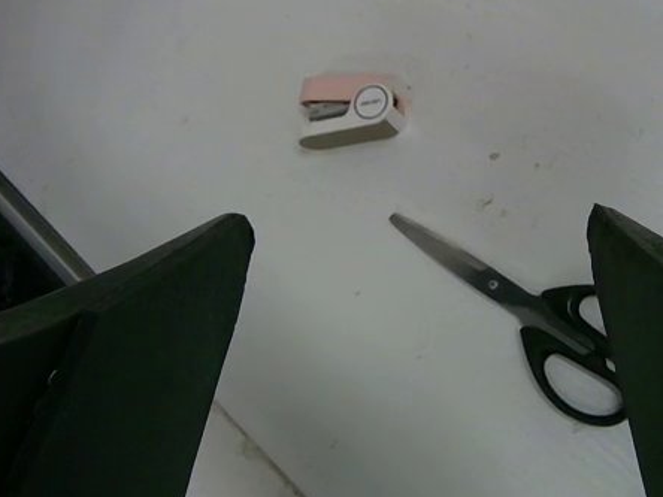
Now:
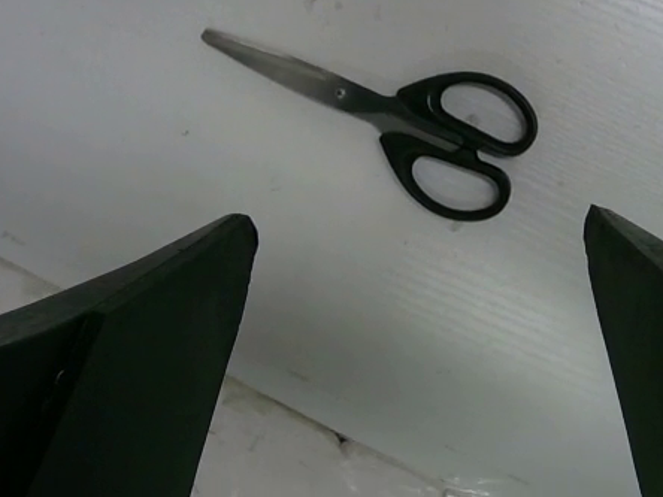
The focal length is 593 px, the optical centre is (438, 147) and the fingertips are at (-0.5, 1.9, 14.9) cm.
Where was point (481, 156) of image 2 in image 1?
[608, 364]
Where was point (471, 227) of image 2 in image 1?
[591, 432]
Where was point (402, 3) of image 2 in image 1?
[557, 219]
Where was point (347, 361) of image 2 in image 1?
out of view
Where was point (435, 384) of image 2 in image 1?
out of view
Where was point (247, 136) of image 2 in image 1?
[407, 306]
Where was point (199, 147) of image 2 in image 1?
[370, 313]
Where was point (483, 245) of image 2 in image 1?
[600, 451]
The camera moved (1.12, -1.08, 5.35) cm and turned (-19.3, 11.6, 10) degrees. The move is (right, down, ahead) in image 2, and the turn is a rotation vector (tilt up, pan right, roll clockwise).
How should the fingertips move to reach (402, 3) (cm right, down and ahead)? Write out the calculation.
Match in image 1: (557, 219)
Lens distortion: small
Without the rotation = (557, 219) rotated by (19.3, -11.6, -10) degrees = (429, 6)
Parallax in x = 429 − 402 = 27 px
Pixels from centre = 429 − 438 = -9 px
Depth = (focal length × move right − pixels from centre × move ahead) / parallax = (593 × 1.12 − (-9) × 5.35) / 27 = (664.16 − (-48.15)) / 27 = 712.31 / 27 = 26.4 cm
Right of the camera = (x − centre x) × depth / focal length = (402 − 438) × 26.4 / 593 = -1.6 cm
Down from the camera = (y − centre y) × depth / focal length = (3 − 147) × 26.4 / 593 = -6.4 cm
From the fingertips = (right, down, depth) − fingertips = (-1.6, -6.4, 26.4) − (-0.5, 1.9, 14.9) = (-1.1, -8.3, 11.5) cm
If I closed now, would that point be between the fingertips? no
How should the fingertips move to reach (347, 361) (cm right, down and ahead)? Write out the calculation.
Match in image 1: out of view, so can't triangulate
Estimated depth ≈ 27.5 cm
Right of the camera = (x − centre x) × depth / focal length = (347 − 438) × 27.5 / 593 = -4.2 cm
Down from the camera = (y − centre y) × depth / focal length = (361 − 147) × 27.5 / 593 = 9.9 cm
From the fingertips = (right, down, depth) − fingertips = (-4.2, 9.9, 27.5) − (-0.5, 1.9, 14.9) = (-3.7, 8.0, 12.6) cm
If I closed now, would that point be between the fingertips? no
